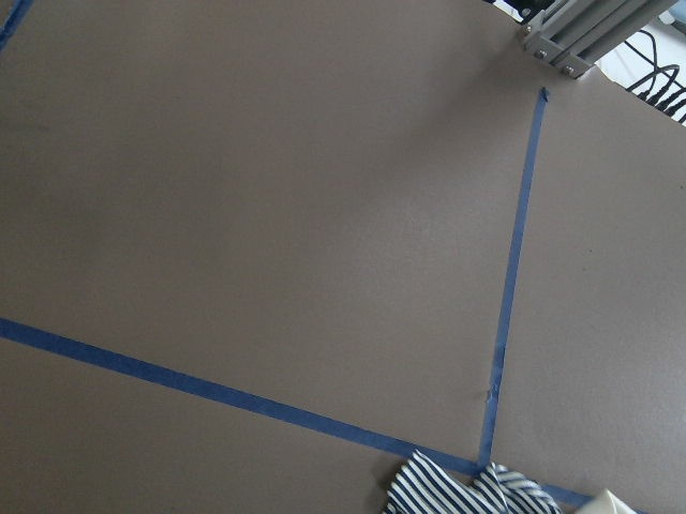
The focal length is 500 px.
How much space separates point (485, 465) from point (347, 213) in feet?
0.680

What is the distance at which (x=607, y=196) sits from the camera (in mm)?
471

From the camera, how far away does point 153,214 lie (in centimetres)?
32.1

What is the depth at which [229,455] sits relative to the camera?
0.303 metres

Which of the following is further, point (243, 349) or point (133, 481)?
point (243, 349)

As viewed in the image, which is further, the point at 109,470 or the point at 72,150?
the point at 72,150

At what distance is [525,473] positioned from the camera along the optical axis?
0.368 m

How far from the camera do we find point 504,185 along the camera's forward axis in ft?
1.409

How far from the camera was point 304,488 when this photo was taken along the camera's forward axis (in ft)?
1.026

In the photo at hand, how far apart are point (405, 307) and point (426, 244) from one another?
0.179 ft

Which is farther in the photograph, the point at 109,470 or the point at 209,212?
the point at 209,212

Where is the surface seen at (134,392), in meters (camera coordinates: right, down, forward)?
(-0.123, 0.078, 0.293)

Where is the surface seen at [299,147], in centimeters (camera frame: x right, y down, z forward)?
(-3.3, -8.4, 36.9)

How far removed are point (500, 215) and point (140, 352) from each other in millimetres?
296

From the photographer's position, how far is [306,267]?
0.348m

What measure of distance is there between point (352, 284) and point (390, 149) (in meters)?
0.118

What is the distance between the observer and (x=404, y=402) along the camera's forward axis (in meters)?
0.347

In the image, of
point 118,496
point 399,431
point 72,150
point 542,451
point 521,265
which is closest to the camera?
point 118,496

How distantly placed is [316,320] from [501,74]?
11.55 inches

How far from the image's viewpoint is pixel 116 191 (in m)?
0.316

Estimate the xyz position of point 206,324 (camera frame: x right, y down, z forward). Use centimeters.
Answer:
(-8.7, 4.1, 31.6)

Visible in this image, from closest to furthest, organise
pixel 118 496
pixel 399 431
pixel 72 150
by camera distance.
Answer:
pixel 118 496 → pixel 72 150 → pixel 399 431

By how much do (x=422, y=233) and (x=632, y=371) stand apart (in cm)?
22.6
